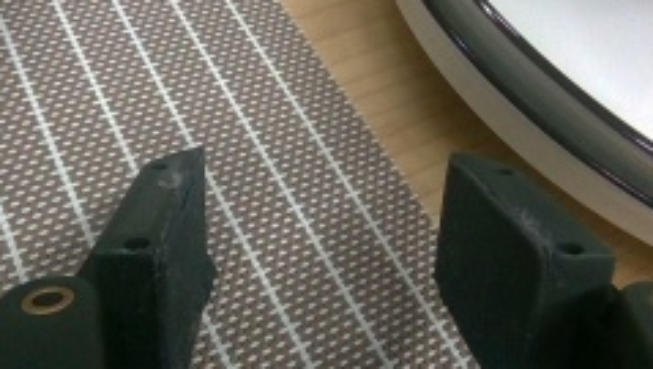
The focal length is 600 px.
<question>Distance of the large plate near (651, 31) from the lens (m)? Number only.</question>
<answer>0.161</answer>
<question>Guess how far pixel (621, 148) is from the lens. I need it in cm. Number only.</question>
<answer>9.4</answer>
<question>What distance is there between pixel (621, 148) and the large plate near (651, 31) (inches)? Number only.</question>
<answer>3.4</answer>
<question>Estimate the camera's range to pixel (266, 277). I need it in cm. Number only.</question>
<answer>10.9</answer>
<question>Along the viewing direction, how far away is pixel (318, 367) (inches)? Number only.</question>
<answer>4.1</answer>
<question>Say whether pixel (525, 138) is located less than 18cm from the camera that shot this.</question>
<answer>Yes.</answer>
